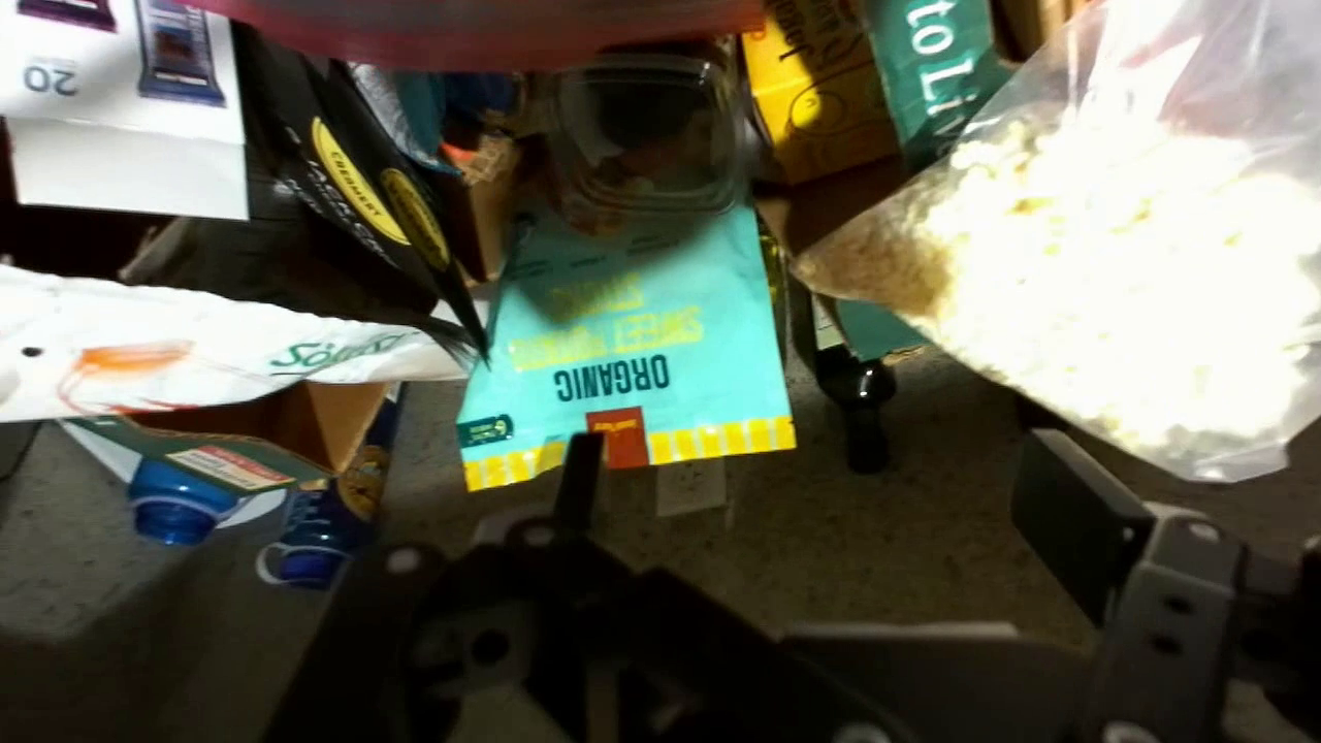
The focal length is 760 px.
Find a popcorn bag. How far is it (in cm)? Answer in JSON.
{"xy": [1094, 251], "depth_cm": 25.9}
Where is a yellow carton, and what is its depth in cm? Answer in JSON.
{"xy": [813, 78], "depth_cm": 43.4}
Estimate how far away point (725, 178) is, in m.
0.481
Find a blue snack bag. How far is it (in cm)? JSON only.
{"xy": [635, 349], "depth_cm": 49.7}
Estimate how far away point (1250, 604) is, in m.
0.107
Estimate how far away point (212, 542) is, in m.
1.017
